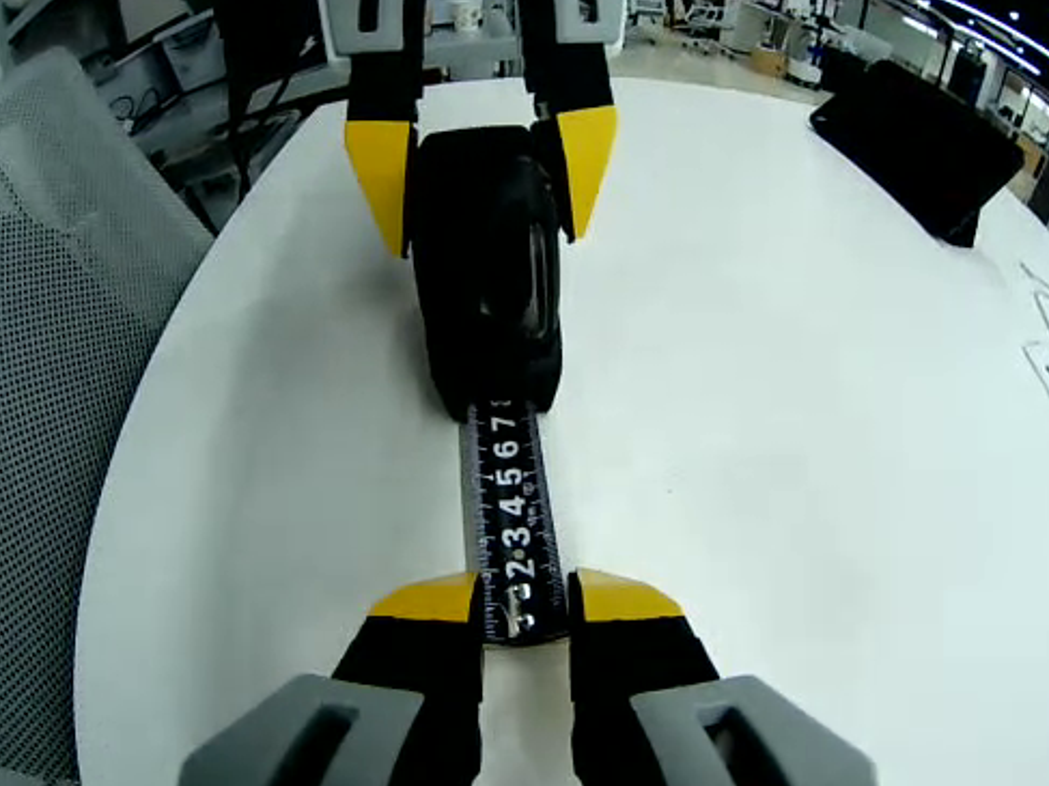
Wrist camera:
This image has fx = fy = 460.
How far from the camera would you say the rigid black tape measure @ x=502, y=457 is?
14.3 centimetres
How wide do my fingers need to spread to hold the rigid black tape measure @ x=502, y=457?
2.3 centimetres
